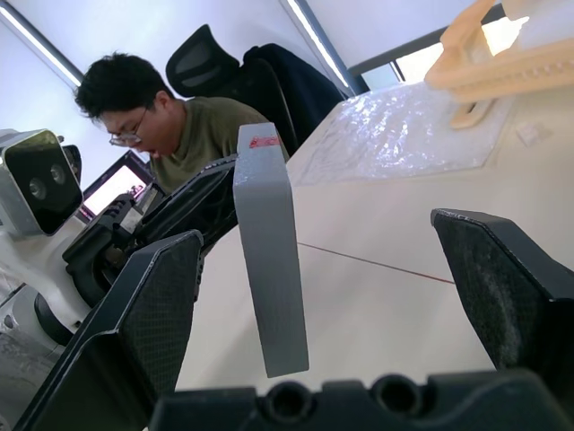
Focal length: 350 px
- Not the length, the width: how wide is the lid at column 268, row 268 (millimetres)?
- A gripper closing on the lid at column 268, row 268 needs an opening of about 15 mm.
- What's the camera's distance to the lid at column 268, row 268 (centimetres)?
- The camera is separated from the lid at column 268, row 268 by 10.0 cm.
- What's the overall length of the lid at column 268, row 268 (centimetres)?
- Along its longest axis, the lid at column 268, row 268 measures 9.0 cm.
